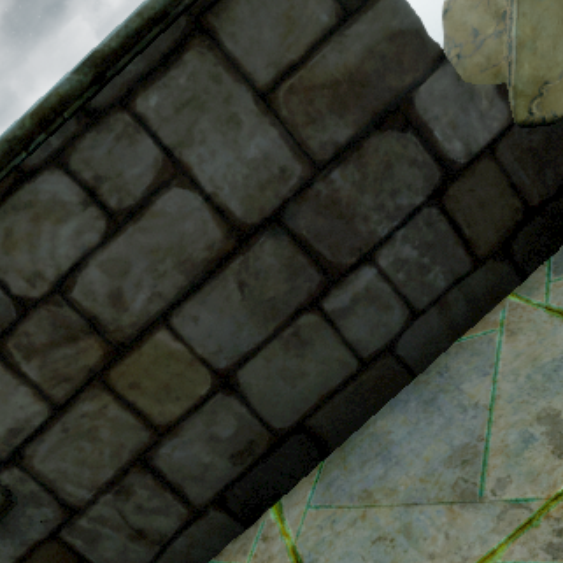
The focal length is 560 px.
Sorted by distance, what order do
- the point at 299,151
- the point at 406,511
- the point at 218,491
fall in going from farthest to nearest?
the point at 218,491 → the point at 299,151 → the point at 406,511

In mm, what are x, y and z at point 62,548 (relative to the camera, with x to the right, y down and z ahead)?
(-816, 983, 2011)

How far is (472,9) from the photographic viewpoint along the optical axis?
223 centimetres

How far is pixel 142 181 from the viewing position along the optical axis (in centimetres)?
181

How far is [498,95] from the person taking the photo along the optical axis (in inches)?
82.1

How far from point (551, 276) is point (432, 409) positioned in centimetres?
66

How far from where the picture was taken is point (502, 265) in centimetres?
223

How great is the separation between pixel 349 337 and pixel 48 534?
1320 millimetres

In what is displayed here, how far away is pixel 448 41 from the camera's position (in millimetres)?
2448

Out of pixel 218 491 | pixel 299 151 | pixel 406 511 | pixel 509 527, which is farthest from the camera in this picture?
pixel 218 491

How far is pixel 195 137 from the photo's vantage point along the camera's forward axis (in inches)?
72.0

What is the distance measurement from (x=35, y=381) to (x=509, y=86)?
6.42 feet

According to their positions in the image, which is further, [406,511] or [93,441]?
[93,441]

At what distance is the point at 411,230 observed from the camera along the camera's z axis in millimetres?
2103

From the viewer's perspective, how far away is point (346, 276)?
2.07 m

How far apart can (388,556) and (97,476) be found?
102 cm

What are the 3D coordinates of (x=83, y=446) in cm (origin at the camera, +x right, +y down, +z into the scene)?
(-71, 59, 195)

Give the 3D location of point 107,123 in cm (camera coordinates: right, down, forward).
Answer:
(-57, -51, 174)

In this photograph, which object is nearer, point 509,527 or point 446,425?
point 509,527

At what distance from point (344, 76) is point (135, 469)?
5.17 feet

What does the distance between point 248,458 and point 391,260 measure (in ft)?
2.98

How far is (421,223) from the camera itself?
6.91 feet

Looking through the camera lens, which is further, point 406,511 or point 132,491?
point 132,491
